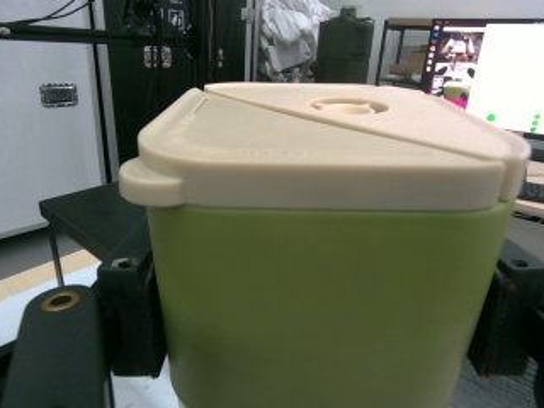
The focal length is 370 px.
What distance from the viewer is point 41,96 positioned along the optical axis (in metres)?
1.639

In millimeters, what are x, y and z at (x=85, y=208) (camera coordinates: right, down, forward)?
(-168, 4, 332)

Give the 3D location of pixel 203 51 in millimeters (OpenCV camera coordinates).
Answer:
(-242, -534, 1290)

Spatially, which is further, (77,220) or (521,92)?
(521,92)

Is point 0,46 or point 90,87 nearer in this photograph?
point 0,46

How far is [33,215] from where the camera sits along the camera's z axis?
1.777 metres

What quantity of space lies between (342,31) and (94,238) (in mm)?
2285

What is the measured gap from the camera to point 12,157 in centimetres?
163.1

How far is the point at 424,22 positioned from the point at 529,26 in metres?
1.682

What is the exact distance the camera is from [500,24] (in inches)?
46.25

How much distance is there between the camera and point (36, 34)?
95.8 centimetres

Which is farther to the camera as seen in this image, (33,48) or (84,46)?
(84,46)

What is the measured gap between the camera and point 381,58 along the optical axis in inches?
111.82

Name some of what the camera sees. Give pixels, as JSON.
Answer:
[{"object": "green container", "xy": [327, 298]}]

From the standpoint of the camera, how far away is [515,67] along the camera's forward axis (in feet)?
3.873

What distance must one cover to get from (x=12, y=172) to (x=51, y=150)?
190 mm

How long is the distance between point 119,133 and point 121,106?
0.140m

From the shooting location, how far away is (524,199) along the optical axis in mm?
1105
